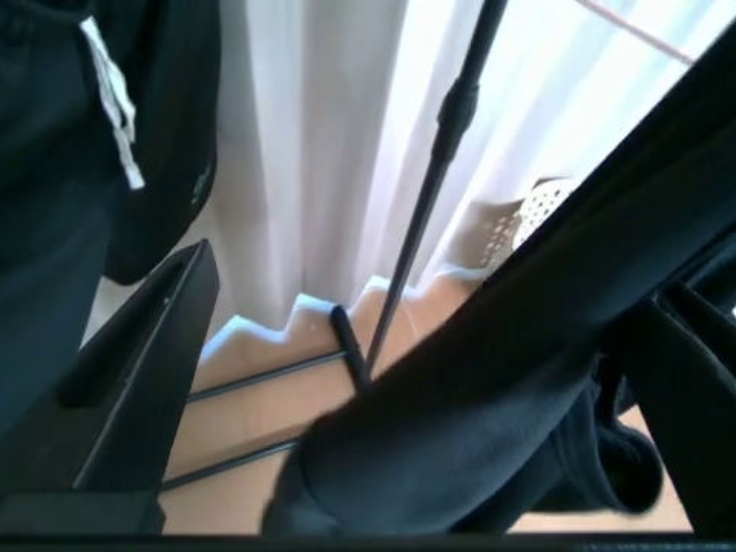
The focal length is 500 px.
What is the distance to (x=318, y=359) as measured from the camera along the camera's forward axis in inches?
47.83

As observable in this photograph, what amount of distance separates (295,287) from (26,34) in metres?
0.918

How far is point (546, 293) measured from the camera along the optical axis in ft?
0.362

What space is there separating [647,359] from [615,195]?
0.052 meters

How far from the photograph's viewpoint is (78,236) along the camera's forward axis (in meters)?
0.412

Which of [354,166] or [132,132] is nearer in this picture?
[132,132]

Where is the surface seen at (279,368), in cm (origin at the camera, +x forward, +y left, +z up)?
(119.7, 20.9, -21.9)

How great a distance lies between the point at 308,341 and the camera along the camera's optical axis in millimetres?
1249

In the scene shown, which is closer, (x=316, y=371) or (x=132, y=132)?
(x=132, y=132)

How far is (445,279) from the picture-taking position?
1.393 m

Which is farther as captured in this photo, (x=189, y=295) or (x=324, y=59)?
(x=324, y=59)

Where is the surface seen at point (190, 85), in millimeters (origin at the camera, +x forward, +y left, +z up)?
(490, 173, 187)

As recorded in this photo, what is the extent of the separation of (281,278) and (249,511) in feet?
1.585

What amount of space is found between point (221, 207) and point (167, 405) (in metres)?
0.748

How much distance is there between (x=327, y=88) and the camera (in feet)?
2.354

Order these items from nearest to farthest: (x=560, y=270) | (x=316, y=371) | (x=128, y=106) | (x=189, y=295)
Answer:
(x=560, y=270) < (x=189, y=295) < (x=128, y=106) < (x=316, y=371)

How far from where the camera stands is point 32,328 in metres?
0.384

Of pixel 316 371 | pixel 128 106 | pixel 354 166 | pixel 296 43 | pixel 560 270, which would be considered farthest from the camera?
pixel 316 371

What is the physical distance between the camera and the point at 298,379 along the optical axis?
1.190 m

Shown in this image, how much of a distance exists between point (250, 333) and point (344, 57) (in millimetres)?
766

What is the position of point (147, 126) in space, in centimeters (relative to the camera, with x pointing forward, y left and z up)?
(43.4, 19.1, 13.0)

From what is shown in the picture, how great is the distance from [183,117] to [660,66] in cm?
83.5

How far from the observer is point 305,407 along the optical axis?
1.155 meters
